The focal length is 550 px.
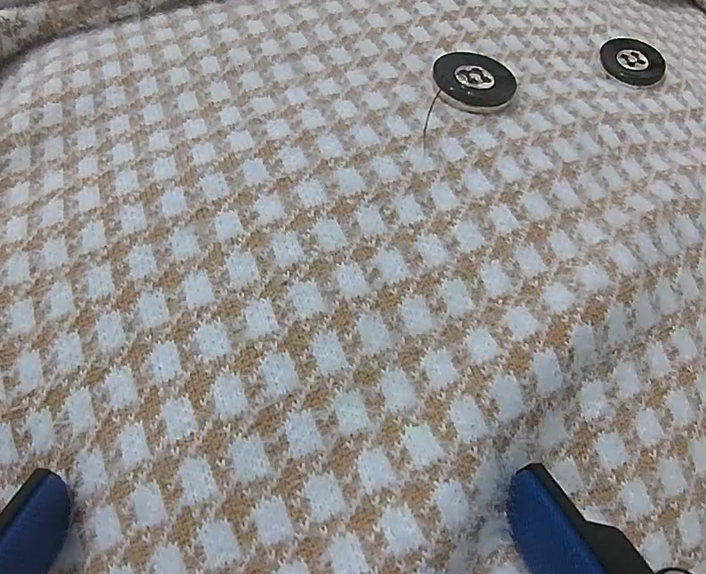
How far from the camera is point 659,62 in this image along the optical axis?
18.3cm

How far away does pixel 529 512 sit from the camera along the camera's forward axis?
96 mm

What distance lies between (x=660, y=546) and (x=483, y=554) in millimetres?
44

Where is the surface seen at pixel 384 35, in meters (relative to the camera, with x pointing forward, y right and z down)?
(0.183, 0.013, -0.090)

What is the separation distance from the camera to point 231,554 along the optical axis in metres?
0.09

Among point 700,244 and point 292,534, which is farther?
point 700,244

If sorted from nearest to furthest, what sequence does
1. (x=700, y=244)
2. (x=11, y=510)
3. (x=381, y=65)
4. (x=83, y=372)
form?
(x=11, y=510) < (x=83, y=372) < (x=700, y=244) < (x=381, y=65)

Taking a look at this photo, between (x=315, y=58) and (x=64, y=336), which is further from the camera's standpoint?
(x=315, y=58)

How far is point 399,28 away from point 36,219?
13.9 centimetres

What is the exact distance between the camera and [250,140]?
0.15m

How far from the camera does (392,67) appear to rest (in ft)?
0.56

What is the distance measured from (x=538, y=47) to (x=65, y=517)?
0.691 feet

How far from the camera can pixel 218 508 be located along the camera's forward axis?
0.312 feet

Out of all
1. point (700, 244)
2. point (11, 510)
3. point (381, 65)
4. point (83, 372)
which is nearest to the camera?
point (11, 510)

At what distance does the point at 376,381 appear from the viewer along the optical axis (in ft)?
0.37

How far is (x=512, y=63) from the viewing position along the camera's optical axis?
17.9 centimetres

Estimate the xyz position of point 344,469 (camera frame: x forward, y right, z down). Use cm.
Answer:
(10.0, -0.1, 3.5)

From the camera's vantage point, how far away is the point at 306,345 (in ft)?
0.38

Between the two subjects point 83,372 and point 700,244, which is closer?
point 83,372

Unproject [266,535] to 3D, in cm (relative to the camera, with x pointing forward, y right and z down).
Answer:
(9.3, -1.5, 4.6)

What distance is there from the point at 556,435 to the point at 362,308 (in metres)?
0.05

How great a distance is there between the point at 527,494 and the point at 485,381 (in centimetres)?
2.5

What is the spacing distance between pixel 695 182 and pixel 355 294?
4.75 inches
